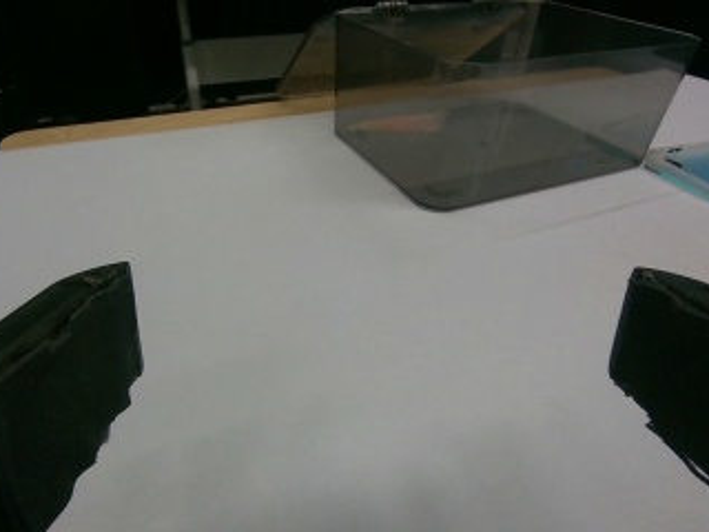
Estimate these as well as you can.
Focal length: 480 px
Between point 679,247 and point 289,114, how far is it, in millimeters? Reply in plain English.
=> In the real scene, point 289,114 and point 679,247 are separated by 339 millimeters, point to point.
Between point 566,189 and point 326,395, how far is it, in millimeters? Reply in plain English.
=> In the real scene, point 326,395 and point 566,189 are separated by 266 millimeters, point to point.
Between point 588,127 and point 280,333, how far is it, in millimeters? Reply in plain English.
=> In the real scene, point 280,333 and point 588,127 are separated by 270 millimeters, point to point.
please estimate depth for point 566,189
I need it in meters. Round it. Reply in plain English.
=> The distance between the lens and point 566,189 is 0.38 meters.
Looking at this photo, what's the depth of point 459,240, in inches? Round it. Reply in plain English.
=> From where the picture was taken, point 459,240 is about 12 inches away.
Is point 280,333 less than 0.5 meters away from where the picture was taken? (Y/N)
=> Y.
